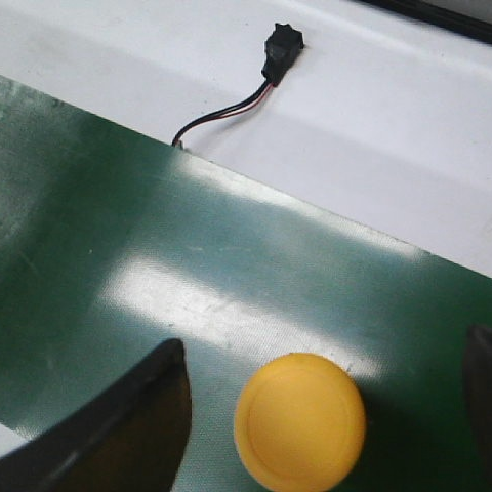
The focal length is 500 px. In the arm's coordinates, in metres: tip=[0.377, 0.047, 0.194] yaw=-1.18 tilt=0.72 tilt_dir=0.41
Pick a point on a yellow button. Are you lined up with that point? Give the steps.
Yellow button: pixel (298, 419)
Where the gripper would land if it went straight down: (334, 381)
Gap right in the picture ≈ -0.010 m
Gap up in the picture ≈ -0.010 m
Picture right, in the arm's axes = (cos(yaw), sin(yaw)) = (cos(-1.18), sin(-1.18)) = (0.381, -0.925)
Picture up, in the arm's axes = (-sin(yaw), cos(yaw)) = (0.925, 0.381)
Move = gap right × picture right + gap up × picture up = -0.010 × (0.381, -0.925) + (-0.010) × (0.925, 0.381) = (-0.013, 0.005) m
New position = tip + move = (0.377, 0.047) + (-0.013, 0.005) = (0.364, 0.052) m
Length of the move = √((-0.013)² + 0.005²) = 0.014 m
Lined up (within 0.02 m)? 0.014 < 0.02, so yes
